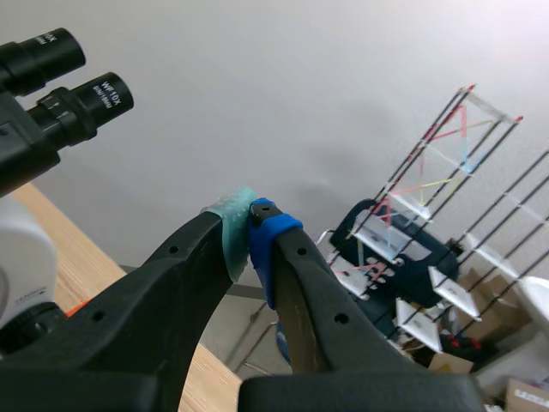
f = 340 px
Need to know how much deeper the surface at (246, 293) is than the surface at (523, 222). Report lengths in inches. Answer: 11.9 inches
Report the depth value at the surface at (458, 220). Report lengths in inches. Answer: 54.8 inches
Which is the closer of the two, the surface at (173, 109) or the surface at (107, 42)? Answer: the surface at (107, 42)
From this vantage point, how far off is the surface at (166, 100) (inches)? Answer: 41.4 inches
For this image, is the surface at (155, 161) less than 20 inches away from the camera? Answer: no
